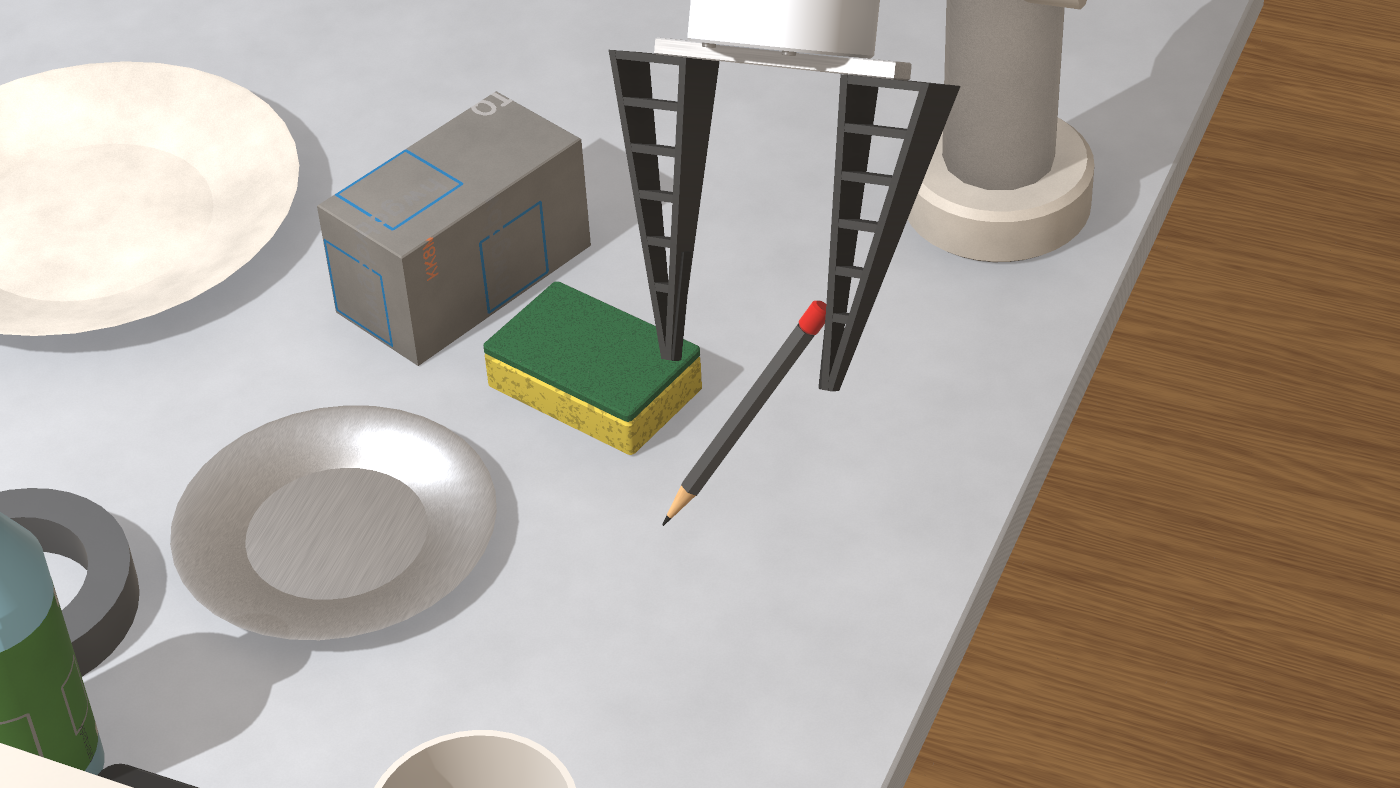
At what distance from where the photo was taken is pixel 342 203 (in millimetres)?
1357

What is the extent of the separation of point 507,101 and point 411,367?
6.09 inches

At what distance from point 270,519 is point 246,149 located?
0.284m

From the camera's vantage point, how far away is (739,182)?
147.5 centimetres

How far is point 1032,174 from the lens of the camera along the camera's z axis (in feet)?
4.604

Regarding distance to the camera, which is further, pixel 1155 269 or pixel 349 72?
pixel 1155 269

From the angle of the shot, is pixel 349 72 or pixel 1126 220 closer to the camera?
pixel 1126 220

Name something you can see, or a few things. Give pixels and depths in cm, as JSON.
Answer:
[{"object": "plate", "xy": [333, 522], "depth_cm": 129.0}, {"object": "box", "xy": [456, 226], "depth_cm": 134.5}]

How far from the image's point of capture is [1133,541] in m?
2.452

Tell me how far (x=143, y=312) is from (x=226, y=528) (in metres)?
0.156

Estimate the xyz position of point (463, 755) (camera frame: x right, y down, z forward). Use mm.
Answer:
(-97, 149, 1095)

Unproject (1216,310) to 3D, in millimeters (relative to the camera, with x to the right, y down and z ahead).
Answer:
(521, -84, 2679)

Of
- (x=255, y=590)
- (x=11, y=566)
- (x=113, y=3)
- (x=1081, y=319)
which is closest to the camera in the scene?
(x=11, y=566)

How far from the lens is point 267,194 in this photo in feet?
4.777

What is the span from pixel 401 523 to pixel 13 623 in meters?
0.242

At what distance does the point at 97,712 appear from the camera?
1.213 m

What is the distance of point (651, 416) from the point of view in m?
1.318

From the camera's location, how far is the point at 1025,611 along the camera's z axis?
239.4 centimetres
